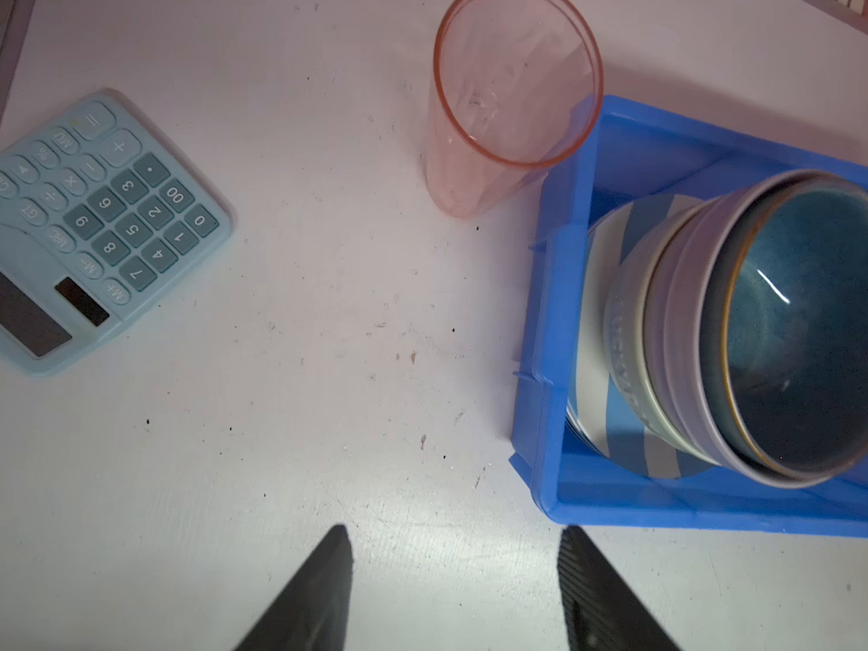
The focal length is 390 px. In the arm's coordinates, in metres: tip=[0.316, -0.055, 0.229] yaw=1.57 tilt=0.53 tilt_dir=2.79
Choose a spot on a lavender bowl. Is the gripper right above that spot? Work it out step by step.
Lavender bowl: pixel (673, 324)
Spot straight below the gripper: (397, 406)
Error right in the image ≈ 0.126 m
Error up in the image ≈ 0.056 m
Image right, in the arm's axes = (cos(yaw), sin(yaw)) = (cos(1.57), sin(1.57)) = (0.001, 1.000)
Image up, in the arm's axes = (-sin(yaw), cos(yaw)) = (-1.000, 0.001)
Move = error right · image right + error up · image up = 0.126 · (0.001, 1.000) + 0.056 · (-1.000, 0.001) = (-0.056, 0.126) m
Goal = tip + move = (0.316, -0.055) + (-0.056, 0.126) = (0.260, 0.071) m
Distance to move = √((-0.056)² + 0.126²) = 0.138 m
Lined up (within 0.02 m)? 0.138 ≥ 0.02, so no
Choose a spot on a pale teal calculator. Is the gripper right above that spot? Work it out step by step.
Pale teal calculator: pixel (58, 227)
Spot straight below the gripper: (397, 406)
Error right in the image ≈ -0.213 m
Error up in the image ≈ 0.117 m
Image right, in the arm's axes = (cos(yaw), sin(yaw)) = (cos(1.57), sin(1.57)) = (0.001, 1.000)
Image up, in the arm's axes = (-sin(yaw), cos(yaw)) = (-1.000, 0.001)
Move = error right · image right + error up · image up = -0.213 · (0.001, 1.000) + 0.117 · (-1.000, 0.001) = (-0.117, -0.213) m
Goal = tip + move = (0.316, -0.055) + (-0.117, -0.213) = (0.199, -0.268) m
Distance to move = √((-0.117)² + (-0.213)²) = 0.243 m
Lined up (within 0.02 m)? 0.243 ≥ 0.02, so no
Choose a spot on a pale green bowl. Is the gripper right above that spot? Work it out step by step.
Pale green bowl: pixel (629, 372)
Spot straight below the gripper: (397, 406)
Error right in the image ≈ 0.128 m
Error up in the image ≈ 0.031 m
Image right, in the arm's axes = (cos(yaw), sin(yaw)) = (cos(1.57), sin(1.57)) = (0.001, 1.000)
Image up, in the arm's axes = (-sin(yaw), cos(yaw)) = (-1.000, 0.001)
Move = error right · image right + error up · image up = 0.128 · (0.001, 1.000) + 0.031 · (-1.000, 0.001) = (-0.031, 0.128) m
Goal = tip + move = (0.316, -0.055) + (-0.031, 0.128) = (0.285, 0.073) m
Distance to move = √((-0.031)² + 0.128²) = 0.132 m
Lined up (within 0.02 m)? 0.132 ≥ 0.02, so no
